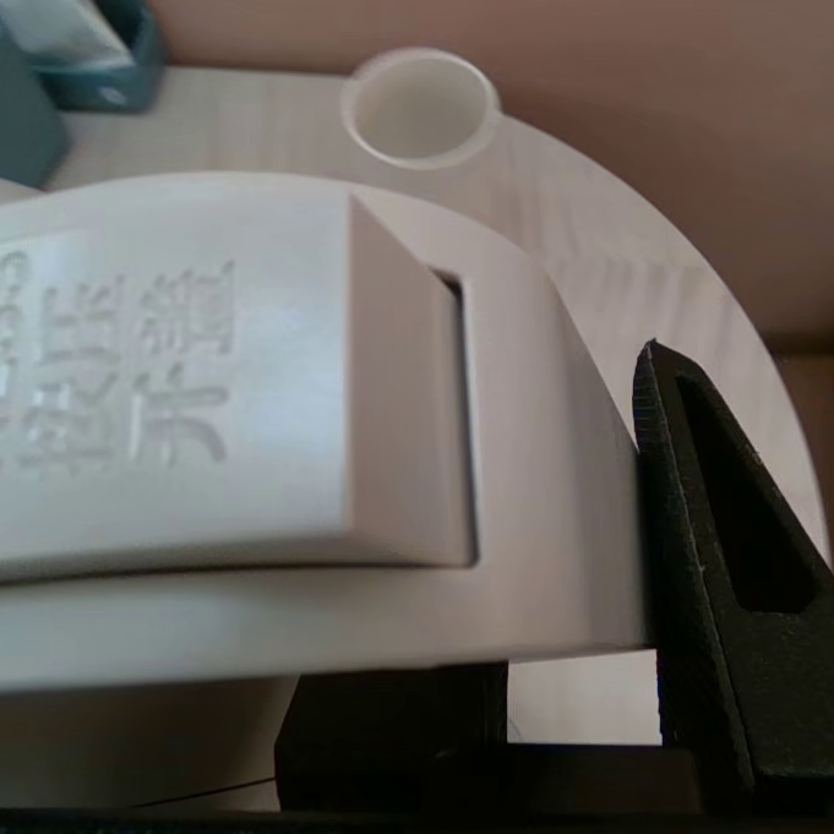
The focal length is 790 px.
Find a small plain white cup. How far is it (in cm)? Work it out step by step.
Location: (418, 103)
Endpoints: (342, 108), (500, 108)
Size in pixels = 500 - 342 = 158 px
True size ~ 7.8 cm
Distance = focal length * true size / size in pixels = 790 * 7.8 / 158 = 39.0 cm
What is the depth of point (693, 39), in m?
0.500
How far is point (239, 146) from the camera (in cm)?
50.4
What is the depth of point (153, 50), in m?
0.508
